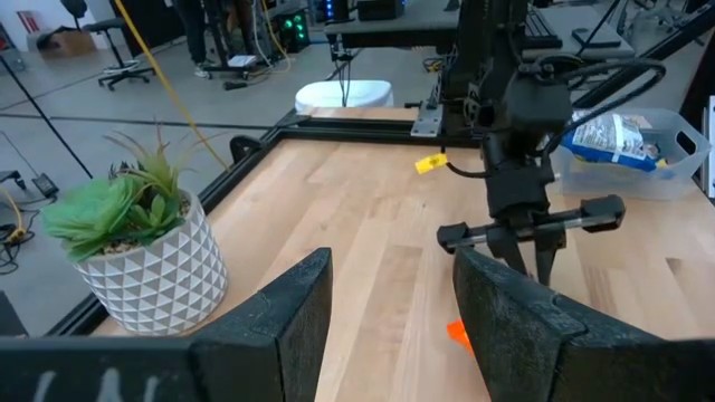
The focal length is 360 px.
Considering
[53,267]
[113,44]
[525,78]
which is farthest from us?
[113,44]

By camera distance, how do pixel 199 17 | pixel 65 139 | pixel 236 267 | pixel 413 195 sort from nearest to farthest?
pixel 236 267 < pixel 413 195 < pixel 65 139 < pixel 199 17

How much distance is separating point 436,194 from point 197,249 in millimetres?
355

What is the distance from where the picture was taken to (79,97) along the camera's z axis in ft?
13.647

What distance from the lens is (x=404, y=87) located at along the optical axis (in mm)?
3271

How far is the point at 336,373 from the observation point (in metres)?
0.348

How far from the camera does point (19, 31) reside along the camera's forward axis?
185.63 inches

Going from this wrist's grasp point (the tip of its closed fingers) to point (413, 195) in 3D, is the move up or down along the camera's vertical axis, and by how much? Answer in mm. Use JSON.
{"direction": "up", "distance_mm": 33}

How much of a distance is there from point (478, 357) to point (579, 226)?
330 mm

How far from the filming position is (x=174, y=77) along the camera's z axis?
14.594 ft

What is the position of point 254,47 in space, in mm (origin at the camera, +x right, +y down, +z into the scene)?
(-1291, -1912, 4380)

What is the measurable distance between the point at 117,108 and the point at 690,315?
14.912 ft

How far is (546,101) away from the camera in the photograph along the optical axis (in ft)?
1.027

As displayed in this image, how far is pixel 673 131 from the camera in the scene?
534mm

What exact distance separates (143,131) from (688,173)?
361.2 centimetres

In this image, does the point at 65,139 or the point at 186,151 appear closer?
the point at 186,151

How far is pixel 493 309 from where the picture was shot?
0.080 meters

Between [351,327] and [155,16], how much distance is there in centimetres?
603.3

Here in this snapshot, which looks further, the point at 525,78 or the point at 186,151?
the point at 186,151

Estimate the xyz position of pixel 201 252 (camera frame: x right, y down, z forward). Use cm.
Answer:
(-17.0, 5.2, 38.6)

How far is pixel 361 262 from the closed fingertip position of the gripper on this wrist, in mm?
361

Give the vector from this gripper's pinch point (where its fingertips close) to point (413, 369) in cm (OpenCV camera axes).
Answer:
(4.1, 13.8, 23.4)

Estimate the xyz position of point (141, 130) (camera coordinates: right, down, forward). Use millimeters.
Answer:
(-1943, -661, 3186)

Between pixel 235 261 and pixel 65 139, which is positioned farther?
pixel 65 139

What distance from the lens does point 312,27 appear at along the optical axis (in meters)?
5.181

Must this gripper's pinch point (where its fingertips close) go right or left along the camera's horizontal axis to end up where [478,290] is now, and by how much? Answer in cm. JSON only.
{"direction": "right", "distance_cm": 1.8}

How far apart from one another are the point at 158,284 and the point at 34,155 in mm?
3665
